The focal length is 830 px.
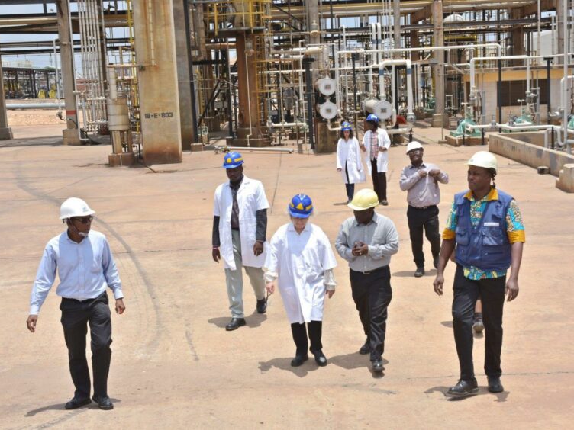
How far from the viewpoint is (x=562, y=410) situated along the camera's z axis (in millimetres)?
5576

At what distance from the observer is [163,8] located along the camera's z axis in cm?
2373

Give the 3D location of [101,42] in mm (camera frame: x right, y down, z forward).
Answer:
(-8427, -7839, 37590)

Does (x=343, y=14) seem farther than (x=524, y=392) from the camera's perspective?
Yes

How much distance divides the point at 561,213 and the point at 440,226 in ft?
6.84

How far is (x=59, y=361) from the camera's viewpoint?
7.30 m

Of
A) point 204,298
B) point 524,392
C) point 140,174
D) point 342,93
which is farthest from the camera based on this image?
point 342,93

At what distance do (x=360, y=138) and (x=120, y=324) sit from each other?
70.8ft

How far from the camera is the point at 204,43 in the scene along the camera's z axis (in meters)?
32.4

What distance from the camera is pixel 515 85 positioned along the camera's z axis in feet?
111

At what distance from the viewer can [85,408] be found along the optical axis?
6.08 metres

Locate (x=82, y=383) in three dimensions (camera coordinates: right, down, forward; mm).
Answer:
(-1499, 1241, 6087)

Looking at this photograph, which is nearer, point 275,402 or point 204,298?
point 275,402

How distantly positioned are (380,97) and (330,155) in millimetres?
2943

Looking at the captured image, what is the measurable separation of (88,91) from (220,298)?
27.6 meters

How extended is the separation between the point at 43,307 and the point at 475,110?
20.5 m

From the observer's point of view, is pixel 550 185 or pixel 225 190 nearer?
pixel 225 190

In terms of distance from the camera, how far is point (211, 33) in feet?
104

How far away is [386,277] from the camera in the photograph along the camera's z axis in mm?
6673

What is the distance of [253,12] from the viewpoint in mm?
29004

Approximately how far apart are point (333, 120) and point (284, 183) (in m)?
9.13

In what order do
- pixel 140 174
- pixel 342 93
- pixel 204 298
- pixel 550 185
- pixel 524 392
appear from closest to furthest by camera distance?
pixel 524 392, pixel 204 298, pixel 550 185, pixel 140 174, pixel 342 93

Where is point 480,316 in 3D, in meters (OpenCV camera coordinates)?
(1.74, 0.92, 7.45)
